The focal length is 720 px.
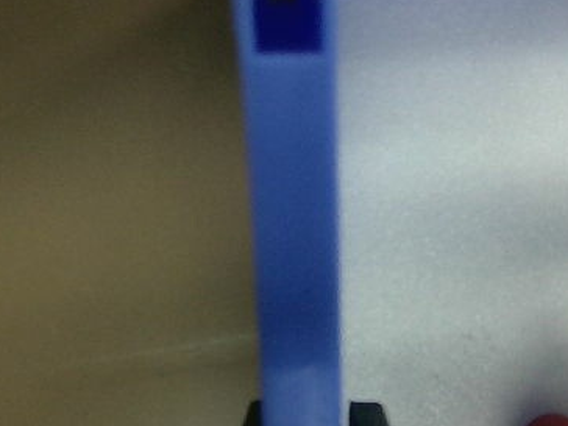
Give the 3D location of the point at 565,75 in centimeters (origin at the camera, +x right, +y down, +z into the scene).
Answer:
(8.3, -4.0, 21.7)

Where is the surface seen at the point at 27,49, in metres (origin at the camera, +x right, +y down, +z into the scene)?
(-0.080, -0.051, 0.221)

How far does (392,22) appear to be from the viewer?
0.212 metres

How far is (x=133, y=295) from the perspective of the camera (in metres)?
0.247

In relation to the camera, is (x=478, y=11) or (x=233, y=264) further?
(x=233, y=264)

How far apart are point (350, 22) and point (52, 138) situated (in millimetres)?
101

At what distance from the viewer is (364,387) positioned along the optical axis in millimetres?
244

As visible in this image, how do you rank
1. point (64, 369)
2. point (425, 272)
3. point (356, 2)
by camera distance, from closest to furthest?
point (356, 2)
point (425, 272)
point (64, 369)

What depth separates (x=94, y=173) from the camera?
233mm

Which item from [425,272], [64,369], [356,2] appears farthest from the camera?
[64,369]

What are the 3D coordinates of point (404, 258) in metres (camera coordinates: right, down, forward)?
(0.038, 0.014, 0.231)

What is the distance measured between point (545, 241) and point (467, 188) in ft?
0.101

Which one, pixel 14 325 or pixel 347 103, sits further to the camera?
pixel 14 325

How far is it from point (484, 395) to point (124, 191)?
13.8 centimetres

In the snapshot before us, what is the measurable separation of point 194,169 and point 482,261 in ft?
0.317

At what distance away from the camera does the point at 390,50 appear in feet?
0.703

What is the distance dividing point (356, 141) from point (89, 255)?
9.8 cm

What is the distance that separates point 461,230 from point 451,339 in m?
0.038

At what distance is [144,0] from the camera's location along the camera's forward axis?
217 mm

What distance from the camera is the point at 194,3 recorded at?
21.7 cm

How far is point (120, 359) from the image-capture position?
10.03 inches

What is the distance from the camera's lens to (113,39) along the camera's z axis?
22.0 centimetres
